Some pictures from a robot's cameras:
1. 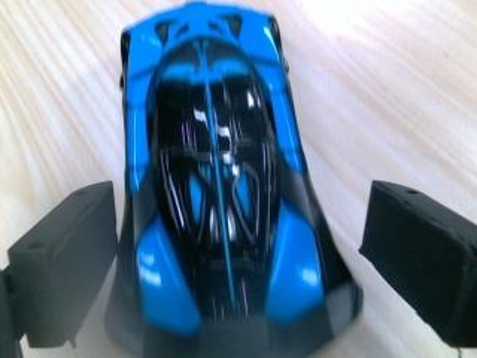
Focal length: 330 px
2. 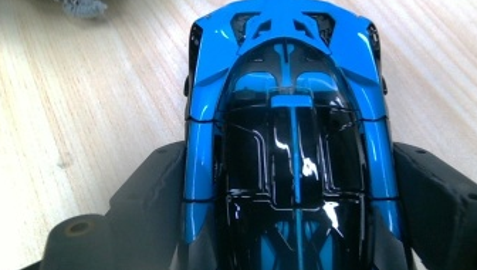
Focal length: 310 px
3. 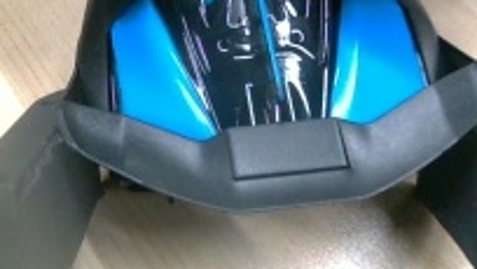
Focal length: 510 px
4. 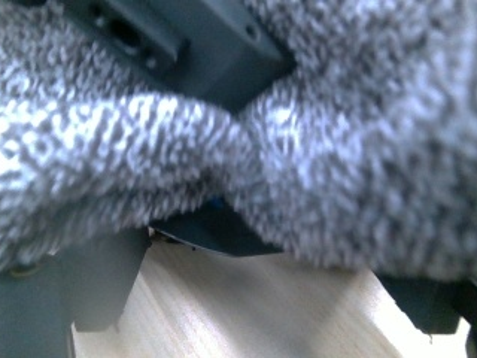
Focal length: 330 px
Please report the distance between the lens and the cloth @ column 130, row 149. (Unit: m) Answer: 0.039
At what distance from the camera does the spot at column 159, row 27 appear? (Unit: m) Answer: 0.042
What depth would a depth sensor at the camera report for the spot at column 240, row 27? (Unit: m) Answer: 0.043
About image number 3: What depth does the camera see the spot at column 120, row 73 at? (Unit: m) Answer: 0.074
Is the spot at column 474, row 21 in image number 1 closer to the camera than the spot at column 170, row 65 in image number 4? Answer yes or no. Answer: no
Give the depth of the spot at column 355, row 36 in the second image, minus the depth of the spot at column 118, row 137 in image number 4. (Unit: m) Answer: 0.052
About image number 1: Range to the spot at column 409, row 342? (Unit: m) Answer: 0.114
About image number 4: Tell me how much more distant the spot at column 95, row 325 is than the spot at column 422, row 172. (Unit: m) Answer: 0.043
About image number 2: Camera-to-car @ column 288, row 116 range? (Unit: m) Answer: 0.075
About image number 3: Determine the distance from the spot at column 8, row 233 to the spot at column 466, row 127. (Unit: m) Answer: 0.061
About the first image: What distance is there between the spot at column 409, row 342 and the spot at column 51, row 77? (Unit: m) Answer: 0.188
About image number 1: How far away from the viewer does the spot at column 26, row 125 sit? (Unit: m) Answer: 0.141
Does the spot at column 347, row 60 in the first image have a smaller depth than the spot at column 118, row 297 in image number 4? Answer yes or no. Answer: no
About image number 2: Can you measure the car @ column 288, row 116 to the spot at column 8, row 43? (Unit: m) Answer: 0.140
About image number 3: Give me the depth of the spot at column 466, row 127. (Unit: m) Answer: 0.070
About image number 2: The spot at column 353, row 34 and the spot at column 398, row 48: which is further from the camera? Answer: spot at column 398, row 48
